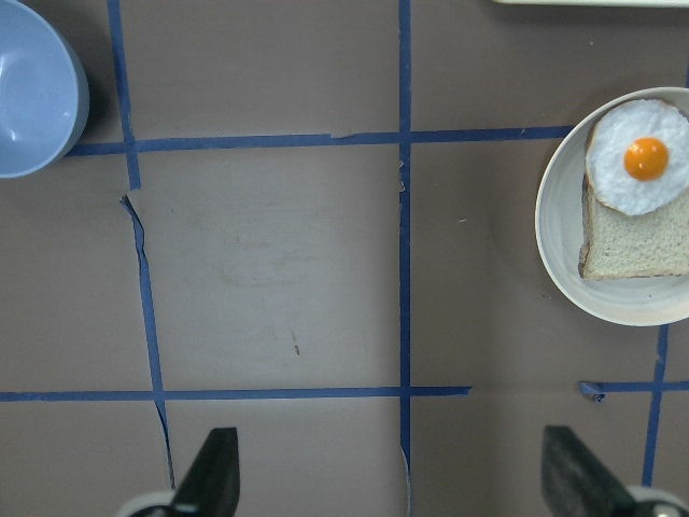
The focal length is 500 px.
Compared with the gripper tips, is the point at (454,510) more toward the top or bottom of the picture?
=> Bottom
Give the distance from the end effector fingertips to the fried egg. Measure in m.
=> 0.356 m
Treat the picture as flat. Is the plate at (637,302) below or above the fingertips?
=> Above
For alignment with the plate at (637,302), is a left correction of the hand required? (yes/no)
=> No
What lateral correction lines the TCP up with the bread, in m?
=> 0.229 m right
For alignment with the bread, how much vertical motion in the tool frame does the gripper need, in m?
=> 0.040 m up
